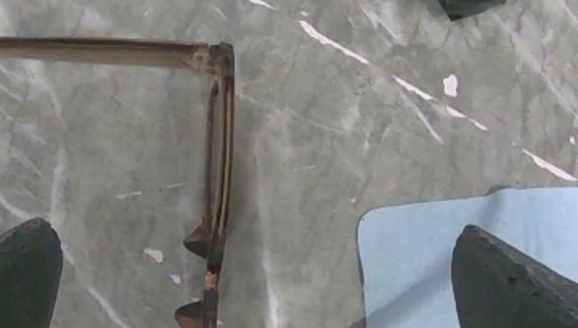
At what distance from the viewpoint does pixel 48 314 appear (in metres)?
0.144

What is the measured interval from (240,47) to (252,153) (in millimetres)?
40

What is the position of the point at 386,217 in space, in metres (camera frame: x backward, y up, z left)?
(-0.255, -0.020, -0.036)

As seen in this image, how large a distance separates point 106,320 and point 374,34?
0.144m

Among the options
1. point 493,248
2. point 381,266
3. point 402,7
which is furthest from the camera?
point 402,7

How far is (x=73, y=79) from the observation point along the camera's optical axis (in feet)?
0.800

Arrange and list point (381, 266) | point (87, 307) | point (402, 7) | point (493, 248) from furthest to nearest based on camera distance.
point (402, 7) → point (381, 266) → point (87, 307) → point (493, 248)

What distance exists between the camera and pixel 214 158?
248 millimetres

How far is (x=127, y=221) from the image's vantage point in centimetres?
23.9

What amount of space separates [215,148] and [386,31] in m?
0.082

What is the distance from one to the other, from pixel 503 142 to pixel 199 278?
0.127m

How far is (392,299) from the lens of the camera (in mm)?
250

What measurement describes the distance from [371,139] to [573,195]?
0.274 feet

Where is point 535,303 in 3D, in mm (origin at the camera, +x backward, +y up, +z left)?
(-101, -20, -36)

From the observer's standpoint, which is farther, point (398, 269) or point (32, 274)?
point (398, 269)

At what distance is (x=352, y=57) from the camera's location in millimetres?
265

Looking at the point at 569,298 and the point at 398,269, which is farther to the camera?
the point at 398,269

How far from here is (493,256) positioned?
12.1 cm

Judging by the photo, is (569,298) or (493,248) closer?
(569,298)

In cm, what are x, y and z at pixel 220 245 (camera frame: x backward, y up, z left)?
(-24.3, -2.8, 2.4)

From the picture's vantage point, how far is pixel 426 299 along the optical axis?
0.825 ft

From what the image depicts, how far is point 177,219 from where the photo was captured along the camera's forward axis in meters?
0.242
